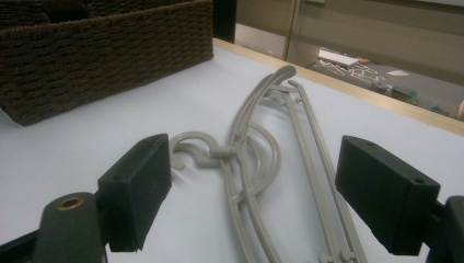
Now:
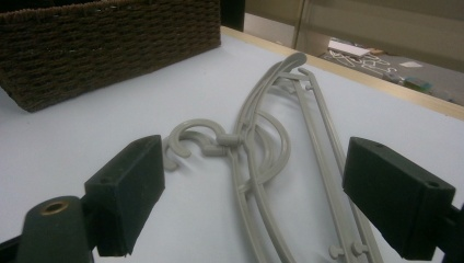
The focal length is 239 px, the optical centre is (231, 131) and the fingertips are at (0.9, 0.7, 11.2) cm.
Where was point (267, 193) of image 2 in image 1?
[259, 203]
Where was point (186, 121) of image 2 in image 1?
[180, 133]
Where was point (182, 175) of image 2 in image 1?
[176, 187]
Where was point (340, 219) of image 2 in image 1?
[329, 228]
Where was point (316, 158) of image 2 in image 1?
[306, 167]
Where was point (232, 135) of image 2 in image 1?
[225, 147]
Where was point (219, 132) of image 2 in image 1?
[212, 144]
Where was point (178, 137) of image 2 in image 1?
[173, 149]
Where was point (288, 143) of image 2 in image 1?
[279, 153]
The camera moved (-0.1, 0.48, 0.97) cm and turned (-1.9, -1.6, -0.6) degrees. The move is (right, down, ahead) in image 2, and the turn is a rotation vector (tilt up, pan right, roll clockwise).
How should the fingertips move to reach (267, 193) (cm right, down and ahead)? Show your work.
Same point in image 1: (259, 203)
Lens distortion: small
With the camera's turn undone = (259, 203) rotated by (1.9, 1.6, 0.6) degrees = (265, 195)
Parallax in x = 265 - 267 = -2 px, too small to triangulate
Estimated depth ≈ 24.1 cm
Right of the camera = (x - centre x) · depth / focal length = (267 - 231) · 24.1 / 239 = 3.6 cm
Down from the camera = (y - centre y) · depth / focal length = (193 - 131) · 24.1 / 239 = 6.3 cm
From the fingertips = (right, down, depth) - fingertips = (3.6, 6.3, 24.1) - (0.9, 0.7, 11.2) = (2.7, 5.6, 12.9) cm
Between the fingers? no
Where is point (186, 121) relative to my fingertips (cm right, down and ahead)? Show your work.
Same point in image 1: (180, 133)
Lens distortion: small
With the camera's turn undone = (180, 133) rotated by (1.9, 1.6, 0.6) degrees = (187, 125)
Parallax in y = 125 - 121 = 4 px, too small to triangulate
Estimated depth ≈ 29.9 cm
Right of the camera = (x - centre x) · depth / focal length = (186 - 231) · 29.9 / 239 = -5.6 cm
Down from the camera = (y - centre y) · depth / focal length = (121 - 131) · 29.9 / 239 = -1.3 cm
From the fingertips = (right, down, depth) - fingertips = (-5.6, -1.3, 29.9) - (0.9, 0.7, 11.2) = (-6.5, -2.0, 18.7) cm
Between the fingers? no
